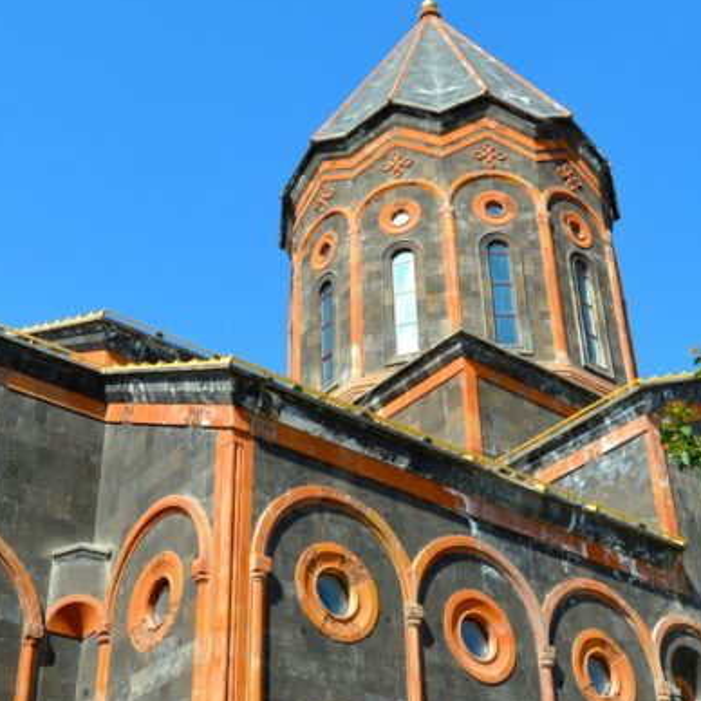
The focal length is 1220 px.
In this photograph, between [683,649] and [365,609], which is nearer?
[365,609]

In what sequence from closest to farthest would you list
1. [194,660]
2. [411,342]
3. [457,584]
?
1. [194,660]
2. [457,584]
3. [411,342]

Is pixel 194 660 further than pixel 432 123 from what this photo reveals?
No

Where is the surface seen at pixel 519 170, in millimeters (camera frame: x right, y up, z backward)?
(3684, 3922, -26744)

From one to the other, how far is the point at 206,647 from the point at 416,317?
1317 centimetres

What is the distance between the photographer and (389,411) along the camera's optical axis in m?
24.0

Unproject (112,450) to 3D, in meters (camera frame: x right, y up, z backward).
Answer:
(-3.22, -1.36, -16.49)

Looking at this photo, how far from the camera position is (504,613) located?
16587mm

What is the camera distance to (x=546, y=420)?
23.6 meters

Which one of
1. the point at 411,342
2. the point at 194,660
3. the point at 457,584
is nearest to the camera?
the point at 194,660

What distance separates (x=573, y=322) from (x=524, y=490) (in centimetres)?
853

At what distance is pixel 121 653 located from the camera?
14.5 meters

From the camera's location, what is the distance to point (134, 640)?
14.4m

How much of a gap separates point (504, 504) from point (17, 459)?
6767 mm

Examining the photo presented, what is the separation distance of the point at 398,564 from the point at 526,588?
2.41m

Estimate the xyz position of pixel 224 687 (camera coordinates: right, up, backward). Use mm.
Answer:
(-1315, -3529, -12760)

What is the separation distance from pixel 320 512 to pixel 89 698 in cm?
354

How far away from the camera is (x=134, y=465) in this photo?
52.3 feet

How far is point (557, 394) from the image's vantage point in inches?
942

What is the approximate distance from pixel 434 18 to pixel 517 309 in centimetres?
1024

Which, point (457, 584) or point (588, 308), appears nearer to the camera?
point (457, 584)

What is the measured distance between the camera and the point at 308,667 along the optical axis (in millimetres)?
13829

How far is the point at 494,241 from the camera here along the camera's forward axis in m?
25.9
